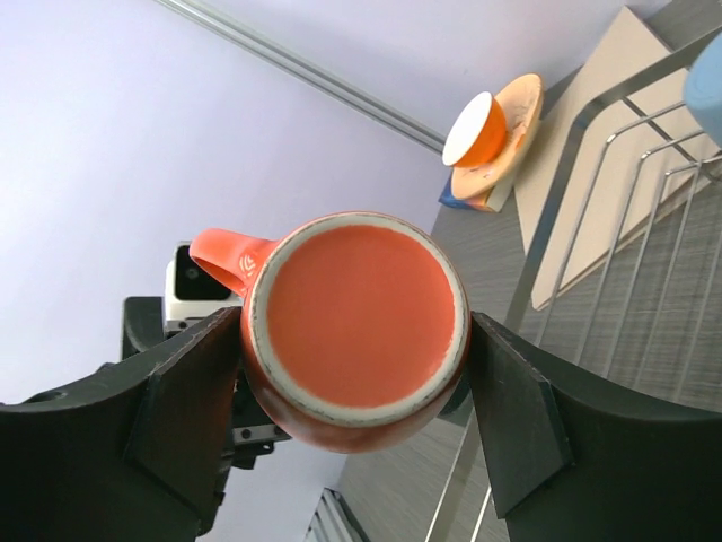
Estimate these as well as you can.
If a tool sweeps the mug seen at (x=354, y=316) rightward in the camera image, does the mug seen at (x=354, y=316) get closer to the orange cup seen at (x=477, y=136)? yes
Suppose the photo is turned upside down. Does the orange cup seen at (x=477, y=136) end up nearer the top than the mug seen at (x=354, y=316)? no
Moving the orange cup seen at (x=477, y=136) away from the photo's centre by pulling: which side is the puller on, left or right? right
